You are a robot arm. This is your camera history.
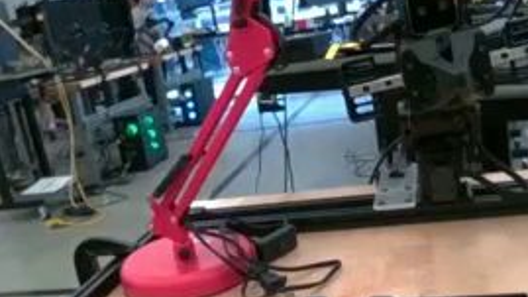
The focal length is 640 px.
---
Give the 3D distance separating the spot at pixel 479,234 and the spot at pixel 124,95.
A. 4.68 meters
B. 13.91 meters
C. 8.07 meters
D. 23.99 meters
A

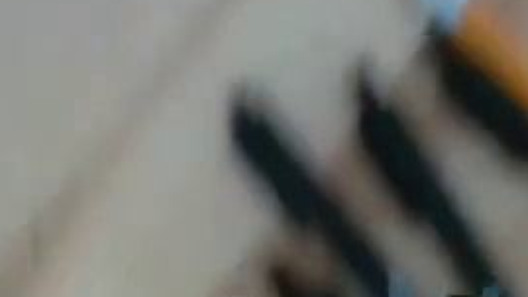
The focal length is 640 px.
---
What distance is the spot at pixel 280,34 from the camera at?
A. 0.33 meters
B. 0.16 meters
B

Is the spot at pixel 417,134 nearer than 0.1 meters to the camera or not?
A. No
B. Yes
A

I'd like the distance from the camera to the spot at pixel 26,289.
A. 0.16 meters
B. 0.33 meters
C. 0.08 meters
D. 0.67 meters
A

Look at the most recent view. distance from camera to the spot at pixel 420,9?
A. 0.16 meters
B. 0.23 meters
A

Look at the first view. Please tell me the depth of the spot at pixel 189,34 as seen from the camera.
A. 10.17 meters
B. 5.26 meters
B

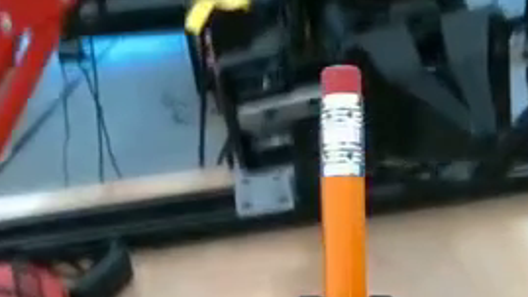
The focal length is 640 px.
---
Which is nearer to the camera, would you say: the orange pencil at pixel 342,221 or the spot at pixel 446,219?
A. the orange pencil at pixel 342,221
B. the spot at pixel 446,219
A

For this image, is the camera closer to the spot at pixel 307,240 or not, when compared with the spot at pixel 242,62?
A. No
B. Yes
A

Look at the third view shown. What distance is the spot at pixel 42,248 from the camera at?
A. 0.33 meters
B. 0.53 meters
B

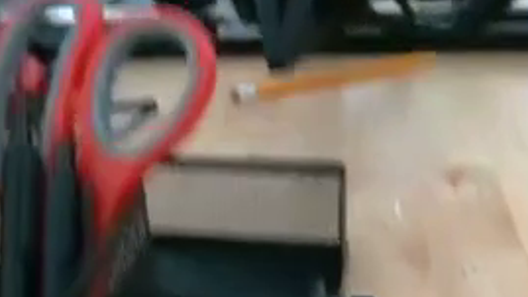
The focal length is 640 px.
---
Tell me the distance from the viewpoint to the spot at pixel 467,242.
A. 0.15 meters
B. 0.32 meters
B

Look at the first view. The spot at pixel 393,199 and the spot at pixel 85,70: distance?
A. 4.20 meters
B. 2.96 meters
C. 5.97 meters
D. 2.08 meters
A

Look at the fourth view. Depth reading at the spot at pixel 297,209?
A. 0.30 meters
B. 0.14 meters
A

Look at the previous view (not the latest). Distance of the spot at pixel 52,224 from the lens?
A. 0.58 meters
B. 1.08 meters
A

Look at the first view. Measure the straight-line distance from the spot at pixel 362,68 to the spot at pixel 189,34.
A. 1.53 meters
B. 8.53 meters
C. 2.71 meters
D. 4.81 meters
D

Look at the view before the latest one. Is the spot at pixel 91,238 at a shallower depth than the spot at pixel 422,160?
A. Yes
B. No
B

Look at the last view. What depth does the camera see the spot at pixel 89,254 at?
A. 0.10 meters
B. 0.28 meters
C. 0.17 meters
C

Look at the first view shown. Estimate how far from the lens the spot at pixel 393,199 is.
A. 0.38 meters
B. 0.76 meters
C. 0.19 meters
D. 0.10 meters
B

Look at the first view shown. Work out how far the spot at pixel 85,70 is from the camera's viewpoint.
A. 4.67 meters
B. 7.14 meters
A

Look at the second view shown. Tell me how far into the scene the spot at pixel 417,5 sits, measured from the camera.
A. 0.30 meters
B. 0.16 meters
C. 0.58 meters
B

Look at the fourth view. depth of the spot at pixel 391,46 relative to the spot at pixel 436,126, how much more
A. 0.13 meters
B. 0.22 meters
A

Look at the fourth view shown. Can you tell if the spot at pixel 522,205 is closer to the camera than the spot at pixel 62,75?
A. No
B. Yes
A

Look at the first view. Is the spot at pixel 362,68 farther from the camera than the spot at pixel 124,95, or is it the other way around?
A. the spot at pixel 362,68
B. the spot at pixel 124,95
B

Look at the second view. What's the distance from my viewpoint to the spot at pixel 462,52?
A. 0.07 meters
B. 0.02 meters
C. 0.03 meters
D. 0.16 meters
D

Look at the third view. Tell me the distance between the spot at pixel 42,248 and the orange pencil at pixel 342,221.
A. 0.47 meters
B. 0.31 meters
A

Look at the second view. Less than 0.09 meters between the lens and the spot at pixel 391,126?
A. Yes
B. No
B

